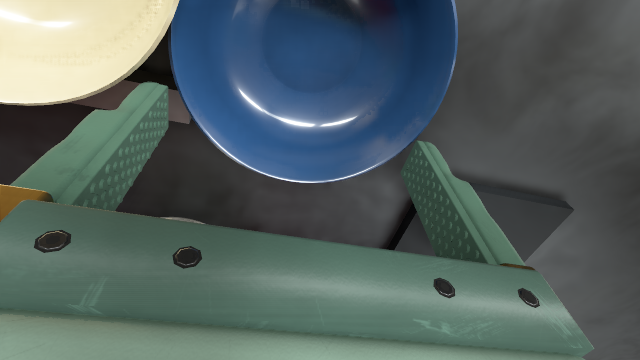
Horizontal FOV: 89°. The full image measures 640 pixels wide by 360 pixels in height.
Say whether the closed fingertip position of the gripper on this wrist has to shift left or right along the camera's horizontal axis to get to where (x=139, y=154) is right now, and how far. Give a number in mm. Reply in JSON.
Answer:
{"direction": "left", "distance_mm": 52}

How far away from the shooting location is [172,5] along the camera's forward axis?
0.111 m

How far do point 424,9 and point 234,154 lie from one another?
105 mm

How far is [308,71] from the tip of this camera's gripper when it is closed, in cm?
4.5

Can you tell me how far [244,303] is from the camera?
0.175ft

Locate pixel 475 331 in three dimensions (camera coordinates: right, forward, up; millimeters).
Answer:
(29, 61, -28)

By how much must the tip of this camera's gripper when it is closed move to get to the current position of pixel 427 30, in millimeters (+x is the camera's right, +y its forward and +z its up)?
(57, -7, 44)

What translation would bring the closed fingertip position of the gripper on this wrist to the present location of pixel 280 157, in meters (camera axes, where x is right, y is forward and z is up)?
(-0.010, 0.023, -0.009)

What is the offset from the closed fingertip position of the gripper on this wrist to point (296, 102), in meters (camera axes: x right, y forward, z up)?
(-0.003, 0.033, 0.022)

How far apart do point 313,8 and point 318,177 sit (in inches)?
3.23

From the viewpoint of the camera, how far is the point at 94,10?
146mm

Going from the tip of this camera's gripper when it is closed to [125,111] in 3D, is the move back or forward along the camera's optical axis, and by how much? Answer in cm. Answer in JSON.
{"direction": "back", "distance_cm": 4.1}

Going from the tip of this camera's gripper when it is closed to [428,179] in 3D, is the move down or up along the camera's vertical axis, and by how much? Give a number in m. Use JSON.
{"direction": "down", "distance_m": 0.021}

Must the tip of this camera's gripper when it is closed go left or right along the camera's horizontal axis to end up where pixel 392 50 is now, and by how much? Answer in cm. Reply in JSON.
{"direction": "right", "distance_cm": 4.7}

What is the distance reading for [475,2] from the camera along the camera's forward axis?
16.8cm

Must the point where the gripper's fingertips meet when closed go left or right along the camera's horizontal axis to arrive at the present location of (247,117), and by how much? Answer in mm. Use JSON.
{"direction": "left", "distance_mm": 28}

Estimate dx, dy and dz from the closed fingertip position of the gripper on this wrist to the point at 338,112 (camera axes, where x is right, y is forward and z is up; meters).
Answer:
(0.021, 0.035, 0.017)

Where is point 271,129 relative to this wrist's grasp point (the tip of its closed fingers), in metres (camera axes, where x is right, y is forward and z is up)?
(-0.016, 0.030, 0.007)

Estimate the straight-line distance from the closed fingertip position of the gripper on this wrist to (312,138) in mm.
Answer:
35

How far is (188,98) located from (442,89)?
10.9 cm
